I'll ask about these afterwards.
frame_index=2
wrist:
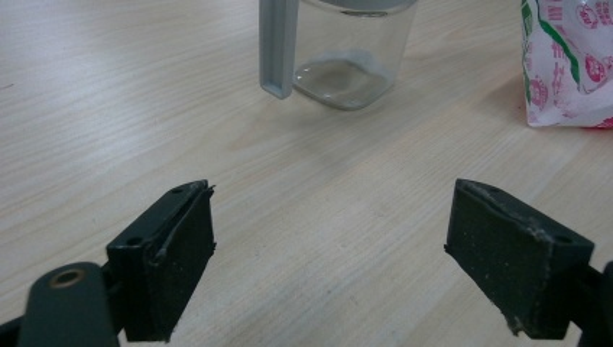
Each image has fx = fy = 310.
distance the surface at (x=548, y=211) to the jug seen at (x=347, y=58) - 14.2 centimetres
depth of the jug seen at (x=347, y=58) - 19.8 centimetres
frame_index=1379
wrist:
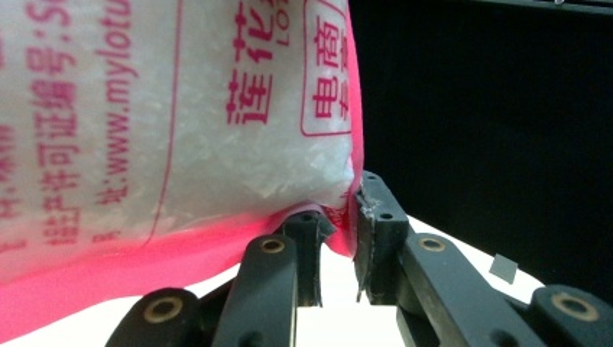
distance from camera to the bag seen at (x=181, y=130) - 6.1 centimetres
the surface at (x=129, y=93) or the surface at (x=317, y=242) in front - The surface at (x=129, y=93)
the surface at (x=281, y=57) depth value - 6.7 centimetres
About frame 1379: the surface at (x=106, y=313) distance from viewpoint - 15.6 centimetres
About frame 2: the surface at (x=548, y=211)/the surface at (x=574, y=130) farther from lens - The surface at (x=574, y=130)
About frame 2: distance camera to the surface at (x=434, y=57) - 27.1 centimetres
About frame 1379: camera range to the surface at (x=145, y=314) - 5.5 centimetres
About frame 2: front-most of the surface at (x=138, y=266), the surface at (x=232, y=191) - The surface at (x=138, y=266)
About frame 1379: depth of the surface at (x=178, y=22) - 5.4 centimetres
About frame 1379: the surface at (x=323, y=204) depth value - 9.0 centimetres
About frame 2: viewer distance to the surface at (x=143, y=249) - 6.1 centimetres
